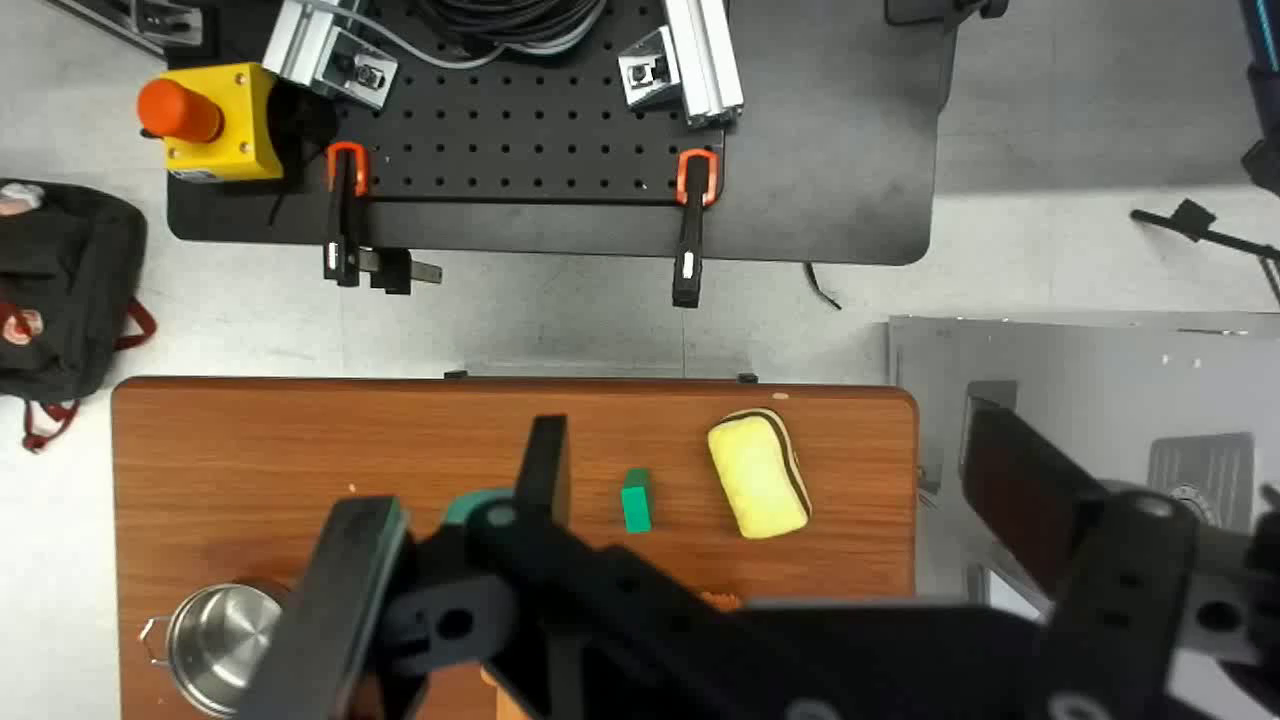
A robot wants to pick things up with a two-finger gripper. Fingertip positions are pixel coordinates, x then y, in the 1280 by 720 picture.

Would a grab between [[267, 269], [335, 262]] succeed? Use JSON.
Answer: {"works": false, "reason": "finger_hits_object"}

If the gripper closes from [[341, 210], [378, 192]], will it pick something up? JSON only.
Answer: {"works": false, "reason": "finger_hits_object"}

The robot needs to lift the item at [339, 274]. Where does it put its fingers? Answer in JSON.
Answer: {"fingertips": [[319, 224], [364, 223]]}

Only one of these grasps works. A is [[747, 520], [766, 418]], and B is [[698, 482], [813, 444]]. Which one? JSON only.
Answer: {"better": "B", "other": "too_narrow"}

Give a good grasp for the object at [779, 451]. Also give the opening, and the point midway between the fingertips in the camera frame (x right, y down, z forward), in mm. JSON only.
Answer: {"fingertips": [[706, 485], [807, 453]], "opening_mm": 71, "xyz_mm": [76, 72, 495]}

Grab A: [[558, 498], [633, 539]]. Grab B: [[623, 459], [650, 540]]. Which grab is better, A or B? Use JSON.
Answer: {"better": "B", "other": "slips"}

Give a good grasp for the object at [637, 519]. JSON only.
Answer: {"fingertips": [[613, 502], [665, 496]]}

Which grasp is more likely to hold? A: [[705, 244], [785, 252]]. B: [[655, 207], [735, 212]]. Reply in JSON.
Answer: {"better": "B", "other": "finger_hits_object"}

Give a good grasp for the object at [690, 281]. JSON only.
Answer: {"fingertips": [[668, 222], [716, 230]]}

